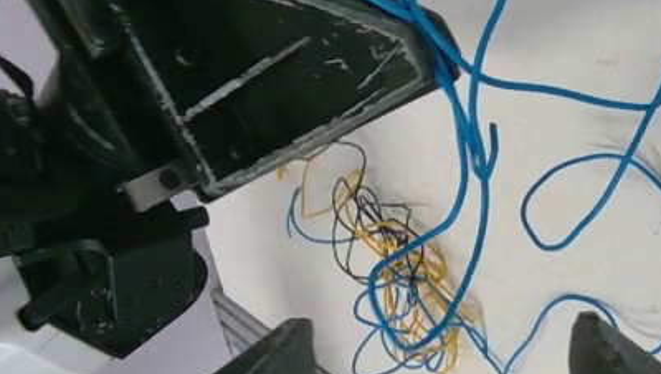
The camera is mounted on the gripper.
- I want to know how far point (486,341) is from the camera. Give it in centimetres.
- About 37.7 centimetres.
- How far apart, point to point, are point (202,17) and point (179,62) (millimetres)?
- It comes to 14 millimetres.
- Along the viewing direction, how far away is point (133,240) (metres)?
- That's 0.310 metres.
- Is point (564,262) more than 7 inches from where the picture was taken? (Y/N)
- Y
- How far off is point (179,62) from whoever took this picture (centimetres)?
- The depth is 21.2 centimetres.
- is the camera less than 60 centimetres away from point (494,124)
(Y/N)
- Y
